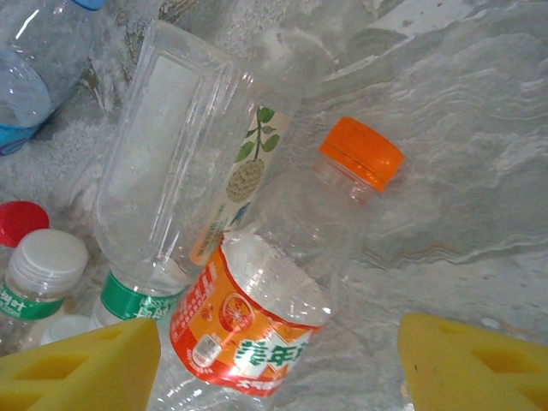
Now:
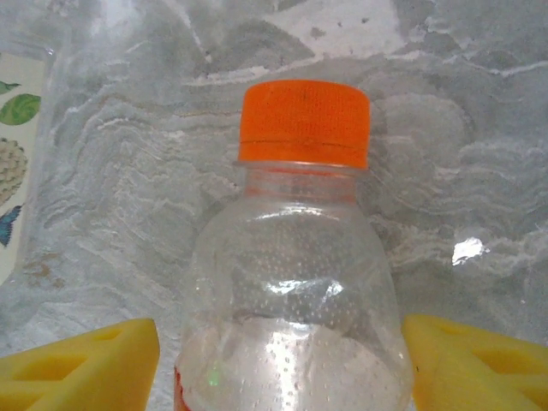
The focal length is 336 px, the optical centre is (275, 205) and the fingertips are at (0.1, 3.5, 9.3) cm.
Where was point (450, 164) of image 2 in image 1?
[533, 77]
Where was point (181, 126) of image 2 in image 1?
[323, 107]
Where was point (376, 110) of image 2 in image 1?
[461, 58]
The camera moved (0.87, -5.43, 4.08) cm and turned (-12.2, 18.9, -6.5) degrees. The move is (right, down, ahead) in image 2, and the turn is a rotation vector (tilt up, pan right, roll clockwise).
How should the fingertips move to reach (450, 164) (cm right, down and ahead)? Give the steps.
Match in image 1: (533, 77)
Lens distortion: small
Corrected for the turn = (533, 77) rotated by (12.2, -18.9, 6.5) degrees = (417, 42)
Parallax in y = 42 − 164 = -122 px
Pixels from centre = 42 − 205 = -163 px
Depth = (focal length × move down − pixels from centre × move ahead) / parallax = (336 × (-5.43) − (-163) × 4.08) / (-122) = (-1824.48 − (-665.04)) / (-122) = -1159.44 / (-122) = 9.5 cm
Right of the camera = (x − centre x) × depth / focal length = (450 − 275) × 9.5 / 336 = 4.9 cm
Down from the camera = (y − centre y) × depth / focal length = (164 − 205) × 9.5 / 336 = -1.2 cm
From the fingertips = (right, down, depth) − fingertips = (4.9, -1.2, 9.5) − (0.1, 3.5, 9.3) = (4.8, -4.7, 0.2) cm
Between the fingers? no
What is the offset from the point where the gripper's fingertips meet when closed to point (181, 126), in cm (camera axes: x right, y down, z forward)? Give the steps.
Match in image 1: (323, 107)
Lens distortion: small
Corrected for the turn = (323, 107) rotated by (12.2, -18.9, 6.5) degrees = (227, 22)
Parallax in y = 22 − 126 = -104 px
Pixels from centre = 22 − 205 = -183 px
Depth = (focal length × move down − pixels from centre × move ahead) / parallax = (336 × (-5.43) − (-183) × 4.08) / (-104) = (-1824.48 − (-746.64)) / (-104) = -1077.84 / (-104) = 10.4 cm
Right of the camera = (x − centre x) × depth / focal length = (181 − 275) × 10.4 / 336 = -2.9 cm
Down from the camera = (y − centre y) × depth / focal length = (126 − 205) × 10.4 / 336 = -2.4 cm
From the fingertips = (right, down, depth) − fingertips = (-2.9, -2.4, 10.4) − (0.1, 3.5, 9.3) = (-3.0, -5.9, 1.1) cm
Between the fingers? no
